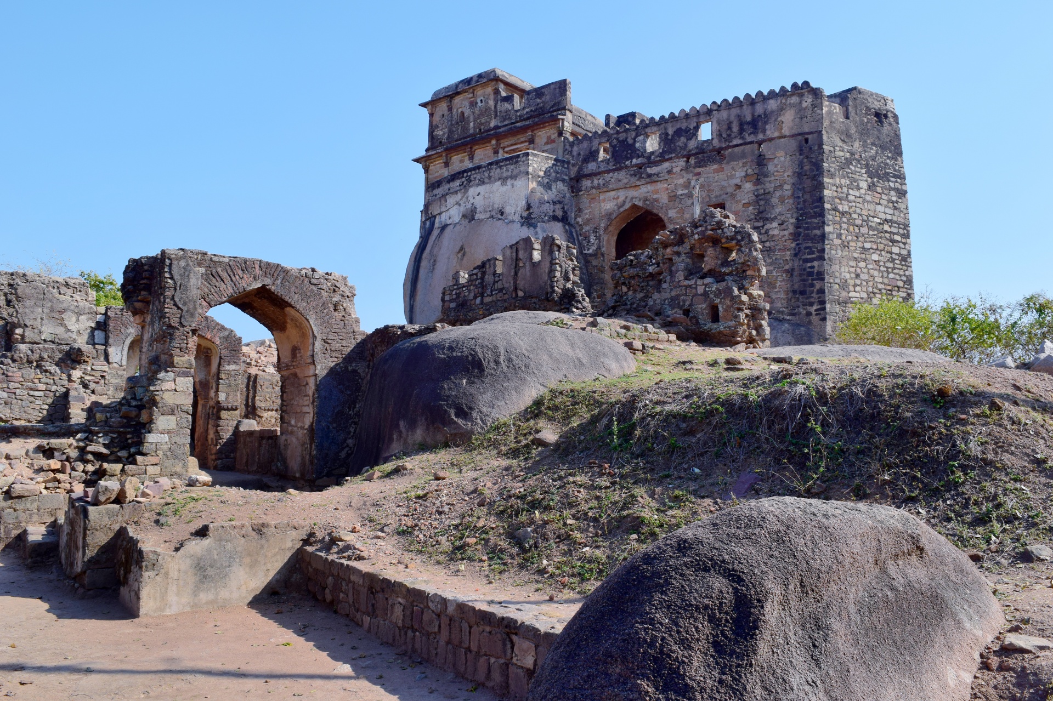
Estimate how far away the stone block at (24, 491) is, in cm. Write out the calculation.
Edge pixels: (9, 490), (40, 490)
Physical size ≈ 33.2 cm
Apparent size = 40 - 9 = 31 px
Focal length ≈ 810 px
Distance = focal length · physical size / apparent size = 810 · 33.2 / 31 = 867.5 cm
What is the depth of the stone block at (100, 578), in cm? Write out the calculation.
Edge pixels: (77, 580), (117, 577)
Physical size ≈ 33.2 cm
Apparent size = √((117 - 77)² + (580 - 577)²) = 40 px
Distance = focal length · physical size / apparent size = 810 · 33.2 / 40 = 672.3 cm
